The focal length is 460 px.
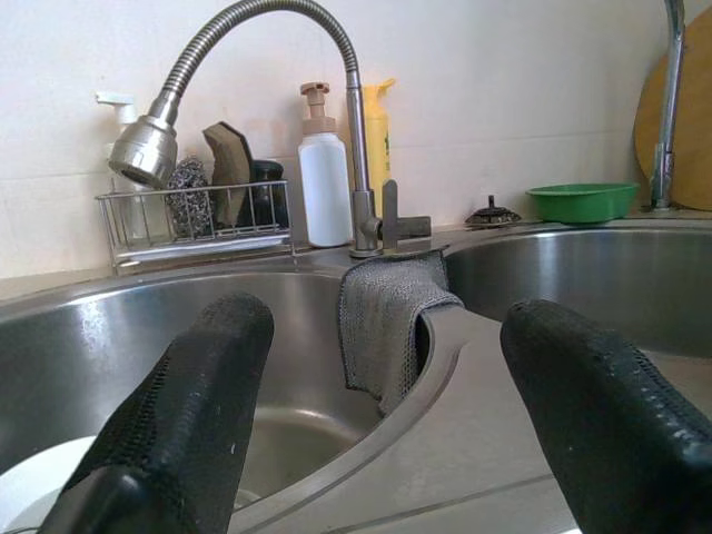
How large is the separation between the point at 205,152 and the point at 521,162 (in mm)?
452

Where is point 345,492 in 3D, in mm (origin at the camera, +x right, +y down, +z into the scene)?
(-5, 76, 152)

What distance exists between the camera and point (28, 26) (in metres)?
0.48

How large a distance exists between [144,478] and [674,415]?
0.228ft

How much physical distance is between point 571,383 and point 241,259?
47.9 cm

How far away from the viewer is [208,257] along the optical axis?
1.709ft

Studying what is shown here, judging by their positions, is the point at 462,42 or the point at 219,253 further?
the point at 462,42

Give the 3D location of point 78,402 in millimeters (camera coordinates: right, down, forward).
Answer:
(-259, 126, 417)

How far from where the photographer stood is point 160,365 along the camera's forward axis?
2.73 inches

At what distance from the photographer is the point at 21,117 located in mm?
499

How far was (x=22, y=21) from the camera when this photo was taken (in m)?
0.48

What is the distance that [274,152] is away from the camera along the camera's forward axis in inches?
22.86

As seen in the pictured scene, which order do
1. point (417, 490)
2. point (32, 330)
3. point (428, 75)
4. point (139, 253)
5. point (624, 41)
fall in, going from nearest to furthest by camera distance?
point (417, 490)
point (32, 330)
point (139, 253)
point (428, 75)
point (624, 41)

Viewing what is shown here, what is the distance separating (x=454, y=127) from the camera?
64.2 cm

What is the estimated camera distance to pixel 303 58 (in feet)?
1.86

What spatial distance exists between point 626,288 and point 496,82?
33.3cm

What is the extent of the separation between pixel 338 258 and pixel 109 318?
240 millimetres

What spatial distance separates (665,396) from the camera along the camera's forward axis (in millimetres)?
63

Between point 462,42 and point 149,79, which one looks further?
point 462,42

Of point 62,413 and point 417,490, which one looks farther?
point 62,413

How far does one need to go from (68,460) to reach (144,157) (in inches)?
10.73

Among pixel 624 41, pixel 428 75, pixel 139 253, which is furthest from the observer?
pixel 624 41

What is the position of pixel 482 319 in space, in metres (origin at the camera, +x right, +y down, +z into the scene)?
(0.085, 0.037, 0.313)
